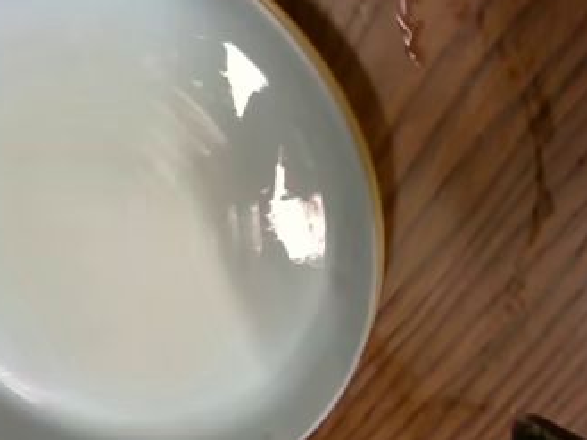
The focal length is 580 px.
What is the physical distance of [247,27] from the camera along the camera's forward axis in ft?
0.52

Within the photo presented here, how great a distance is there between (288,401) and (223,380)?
0.092 feet

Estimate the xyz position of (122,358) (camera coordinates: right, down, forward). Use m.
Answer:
(-0.066, 0.053, 0.215)

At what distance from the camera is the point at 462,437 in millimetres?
201

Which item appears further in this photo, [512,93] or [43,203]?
[43,203]

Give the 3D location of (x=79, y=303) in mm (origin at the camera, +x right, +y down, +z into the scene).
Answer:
(-81, 32, 209)

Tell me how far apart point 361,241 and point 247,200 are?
1.53 inches

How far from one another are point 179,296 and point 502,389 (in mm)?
110

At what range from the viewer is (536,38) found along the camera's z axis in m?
0.16

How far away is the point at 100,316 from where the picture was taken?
210 mm

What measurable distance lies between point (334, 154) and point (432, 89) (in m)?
0.03

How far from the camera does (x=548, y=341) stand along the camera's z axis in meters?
0.18

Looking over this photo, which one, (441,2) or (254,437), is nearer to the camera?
(441,2)

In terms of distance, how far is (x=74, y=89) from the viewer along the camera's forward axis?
0.588 feet

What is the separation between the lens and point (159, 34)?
16.7 centimetres

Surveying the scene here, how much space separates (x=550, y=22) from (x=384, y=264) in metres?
0.08

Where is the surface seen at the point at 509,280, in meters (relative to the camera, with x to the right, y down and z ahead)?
(0.063, 0.018, 0.179)

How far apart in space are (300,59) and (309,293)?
7.4 cm

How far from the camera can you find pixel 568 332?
0.593 feet

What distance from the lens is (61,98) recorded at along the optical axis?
7.14 inches
